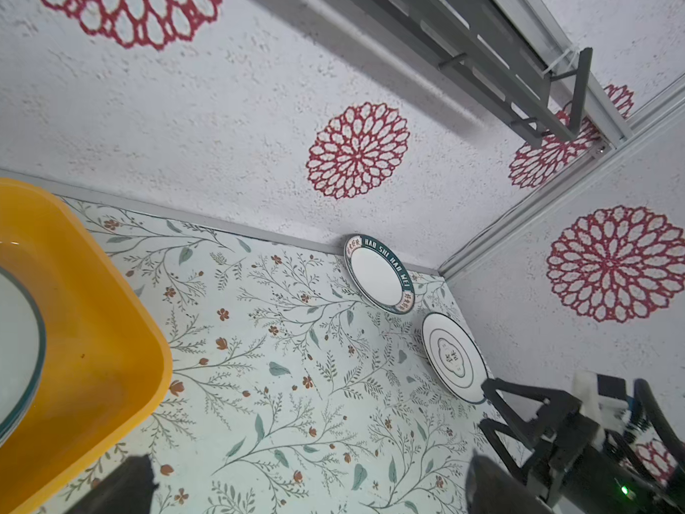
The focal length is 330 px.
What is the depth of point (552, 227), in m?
0.725
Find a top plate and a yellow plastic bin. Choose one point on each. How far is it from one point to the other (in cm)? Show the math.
Top plate: at (377, 270), depth ≈ 69.2 cm
Yellow plastic bin: at (105, 376), depth ≈ 32.3 cm
Offset in the image plane ≈ 35.7 cm
Depth offset = 69.2 − 32.3 = 36.9 cm
Total distance = √(offset in the image plane² + depth offset²) = √(35.7² + 36.9²) = 51.3 cm
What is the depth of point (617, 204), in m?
0.640
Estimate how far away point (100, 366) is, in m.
0.326
